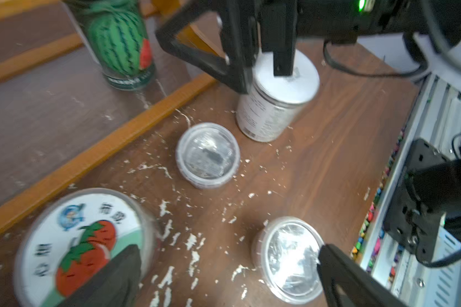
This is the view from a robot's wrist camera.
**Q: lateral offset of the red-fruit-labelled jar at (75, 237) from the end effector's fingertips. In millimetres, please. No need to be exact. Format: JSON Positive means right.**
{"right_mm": -111}

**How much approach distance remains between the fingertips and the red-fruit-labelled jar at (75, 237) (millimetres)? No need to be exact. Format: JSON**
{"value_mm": 31}

